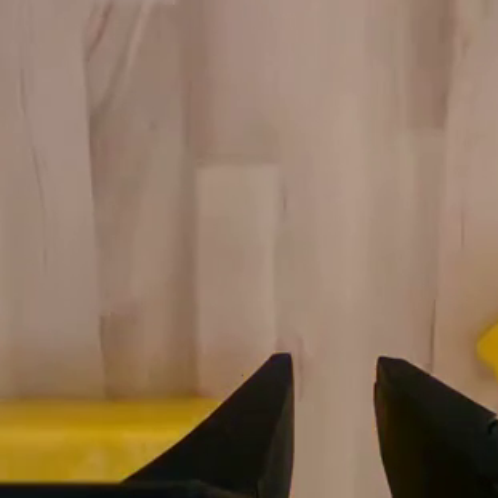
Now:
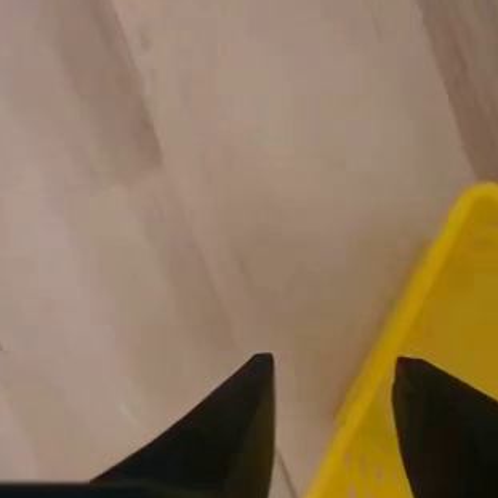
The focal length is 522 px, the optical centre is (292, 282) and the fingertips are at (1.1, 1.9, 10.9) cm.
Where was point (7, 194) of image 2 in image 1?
[336, 103]
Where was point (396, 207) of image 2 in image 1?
out of view
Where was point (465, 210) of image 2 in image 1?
out of view
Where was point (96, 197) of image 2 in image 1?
[391, 135]
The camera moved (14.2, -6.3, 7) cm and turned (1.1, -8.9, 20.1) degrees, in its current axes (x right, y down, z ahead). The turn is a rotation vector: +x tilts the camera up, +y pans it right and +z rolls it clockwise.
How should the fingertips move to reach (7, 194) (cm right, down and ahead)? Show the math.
Same point in image 1: (336, 103)
Lens distortion: small
With the camera's turn undone = (336, 103) rotated by (-1.1, 8.9, -20.1) degrees = (353, 93)
Shift in x = 353 - 7 = 346 px
Pixels from centre = 353 - 292 = 61 px
Depth = (focal length * move right - pixels from centre * move ahead) / shift = (522 * 14.2 - 61 * 7) / 346 = (7412.4 - 427) / 346 = 6985.4 / 346 = 20.2 cm
Right of the camera ≈ -11.2 cm
Down from the camera ≈ -3.4 cm
From the fingertips = (right, down, depth) - fingertips = (-11.2, -3.4, 20.2) - (1.1, 1.9, 10.9) = (-12.3, -5.3, 9.3) cm
Between the fingers? no
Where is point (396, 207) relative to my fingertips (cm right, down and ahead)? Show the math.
Same point in image 1: out of view, so can't triangulate
Estimated depth ≈ 20.8 cm
Right of the camera = (x - centre x) * depth / focal length = (396 - 292) * 20.8 / 522 = 4.1 cm
Down from the camera = (y - centre y) * depth / focal length = (207 - 282) * 20.8 / 522 = -3.0 cm
From the fingertips = (right, down, depth) - fingertips = (4.1, -3.0, 20.8) - (1.1, 1.9, 10.9) = (3.0, -4.9, 9.9) cm
Between the fingers? no
